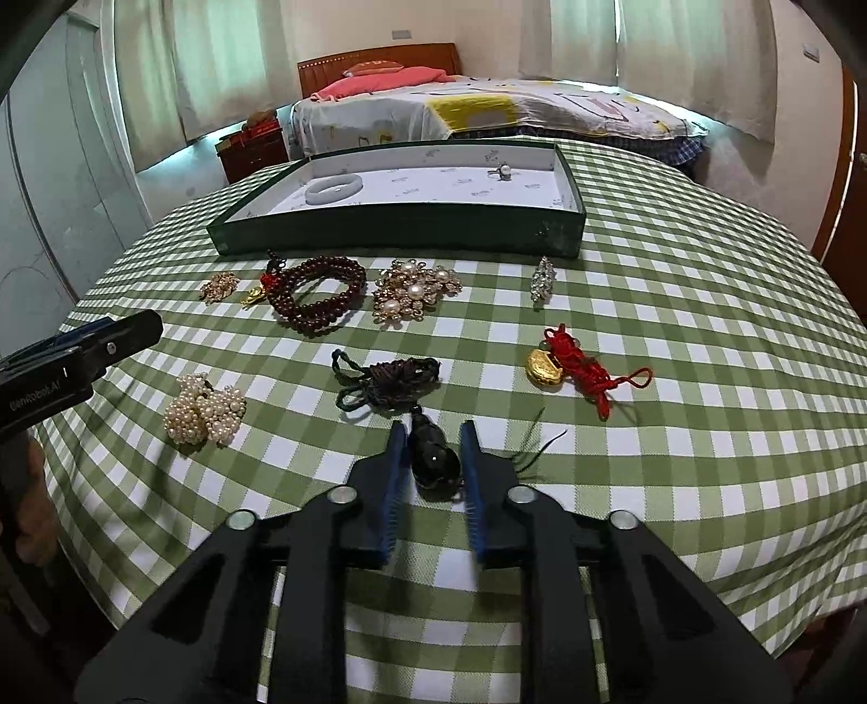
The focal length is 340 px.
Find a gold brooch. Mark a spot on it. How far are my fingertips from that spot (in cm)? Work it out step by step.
Where the fingertips would meet: at (436, 441), depth ≈ 12.9 cm
Gold brooch: at (407, 287), depth ≈ 18.6 cm
Ahead = object depth - fingertip depth = 18.6 - 12.9 = 5.7 cm
Right of the fingertips ≈ -1.6 cm
Down from the fingertips ≈ -7.2 cm
Distance = √(ahead² + right² + down²) = √(5.7² + (-1.6)² + (-7.2)²) = 9.3 cm
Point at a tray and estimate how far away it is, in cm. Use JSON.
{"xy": [426, 194], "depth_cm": 30.3}
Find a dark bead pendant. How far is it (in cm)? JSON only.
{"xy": [434, 463], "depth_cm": 11.0}
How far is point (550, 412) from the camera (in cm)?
13.3
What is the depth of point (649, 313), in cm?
16.7
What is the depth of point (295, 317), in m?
0.184
